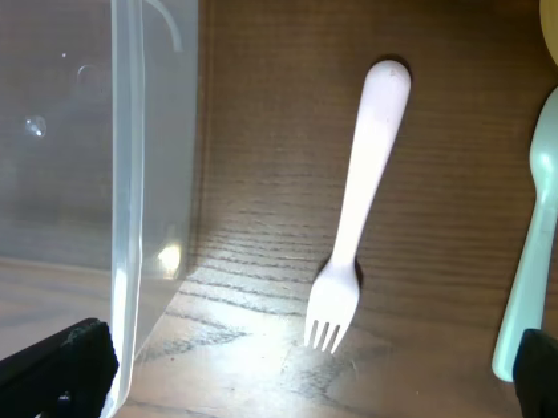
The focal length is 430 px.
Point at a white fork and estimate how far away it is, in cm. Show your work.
Position in the image: (334, 296)
Endpoints: (320, 350), (395, 61)
Apparent size = √((395 - 320)² + (350 - 61)²) = 299 px
True size ≈ 15.9 cm
Distance from the camera = focal length · true size / apparent size = 430 · 15.9 / 299 = 22.9 cm
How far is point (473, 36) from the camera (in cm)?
20.3
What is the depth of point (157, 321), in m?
0.247
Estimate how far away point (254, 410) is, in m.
0.255
